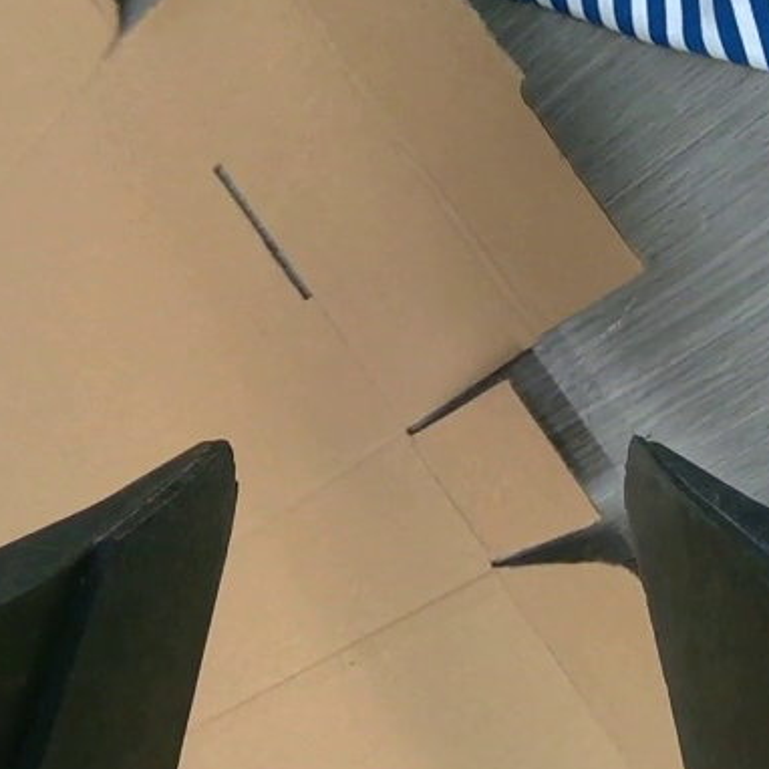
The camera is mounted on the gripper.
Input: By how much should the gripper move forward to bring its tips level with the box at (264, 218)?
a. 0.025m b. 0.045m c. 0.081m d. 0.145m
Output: d.
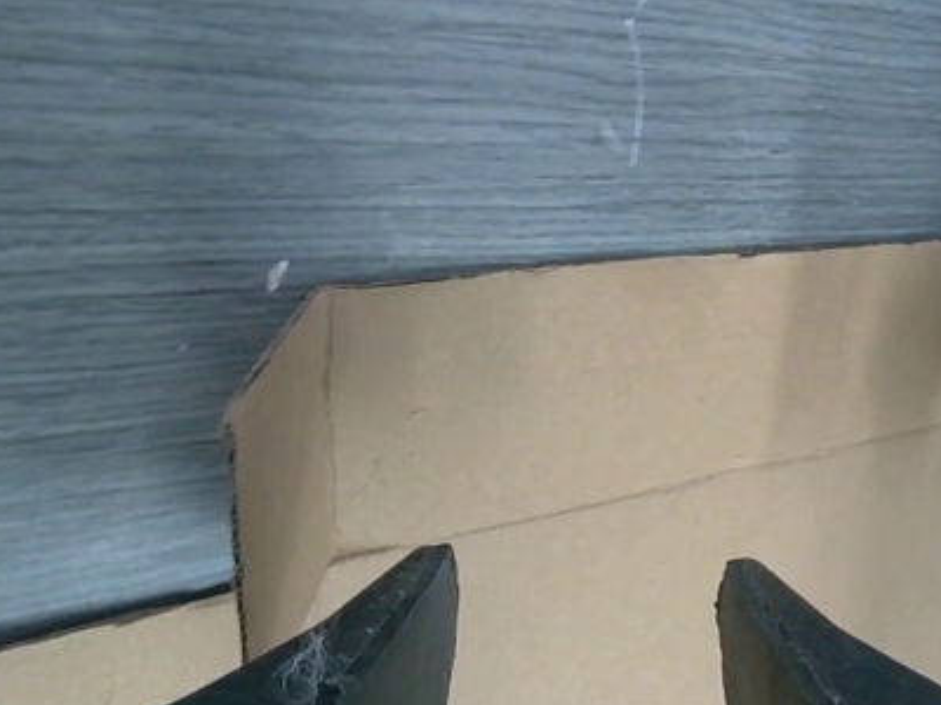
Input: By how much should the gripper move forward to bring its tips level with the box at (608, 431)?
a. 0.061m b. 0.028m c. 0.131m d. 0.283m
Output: a.
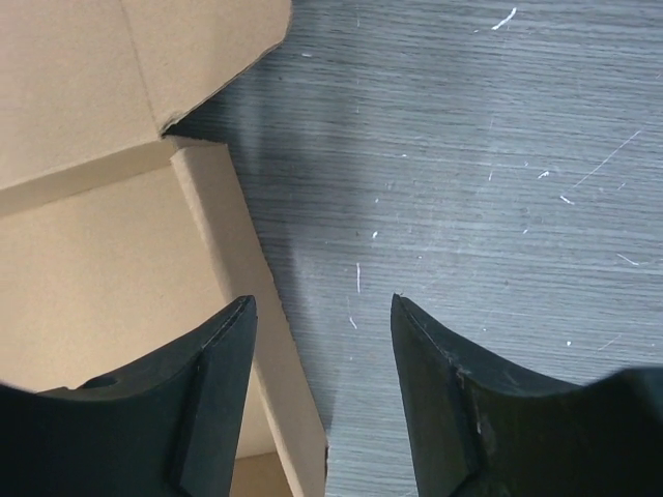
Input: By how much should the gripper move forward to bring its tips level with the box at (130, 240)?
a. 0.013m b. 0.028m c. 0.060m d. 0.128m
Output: c.
